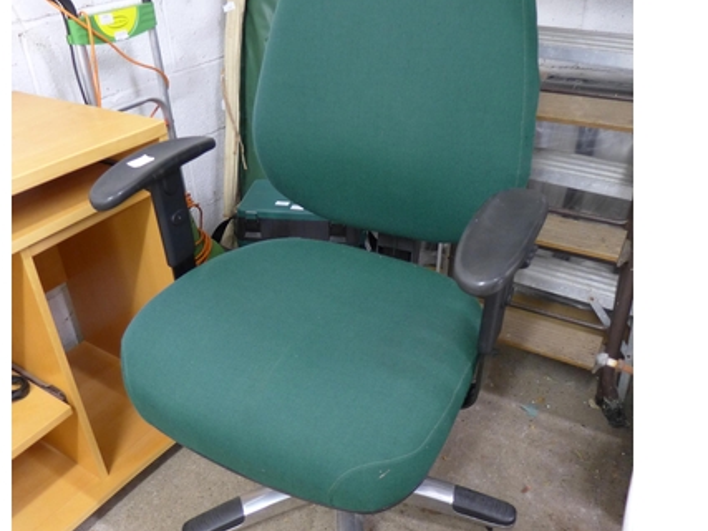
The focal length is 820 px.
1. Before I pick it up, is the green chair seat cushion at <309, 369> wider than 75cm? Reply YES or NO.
NO
